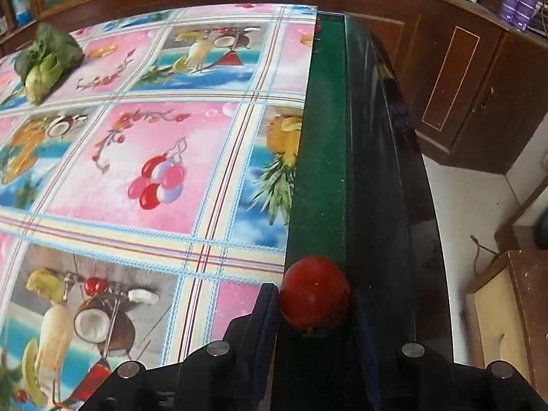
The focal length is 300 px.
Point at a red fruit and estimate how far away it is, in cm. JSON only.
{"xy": [313, 292], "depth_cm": 11.4}
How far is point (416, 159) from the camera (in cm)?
21.1
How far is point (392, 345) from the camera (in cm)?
8.3
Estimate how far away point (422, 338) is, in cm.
13.2
